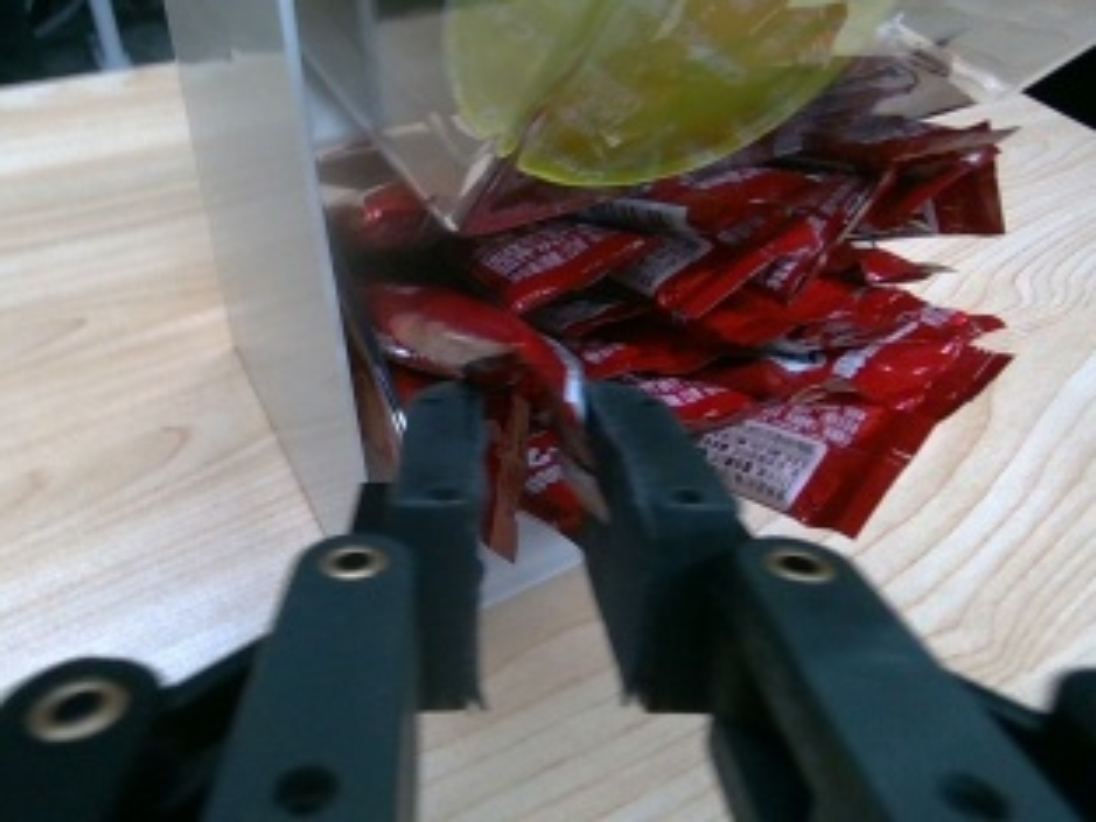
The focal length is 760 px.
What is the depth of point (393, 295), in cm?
13.4
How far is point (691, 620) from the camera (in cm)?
7.8
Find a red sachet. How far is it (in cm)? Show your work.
Position in the image: (533, 264)
Opposite edges: (483, 282), (626, 235)
Span in pixels = sqrt((626 - 483)^2 + (282 - 235)^2) = 151 px
Actual span: about 2.4 cm
Depth = focal length * actual span / span in pixels = 760 * 2.4 / 151 = 12.1 cm
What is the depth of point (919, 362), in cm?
14.6
